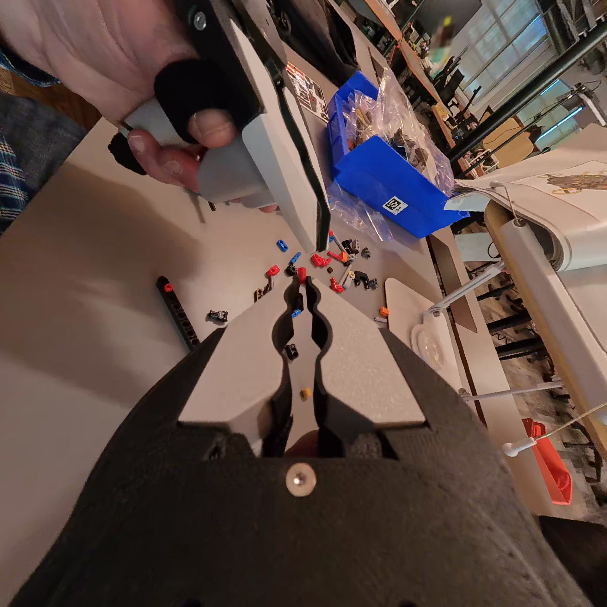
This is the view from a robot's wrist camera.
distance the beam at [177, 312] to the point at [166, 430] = 15 cm
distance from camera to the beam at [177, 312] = 20 cm
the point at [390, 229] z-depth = 51 cm
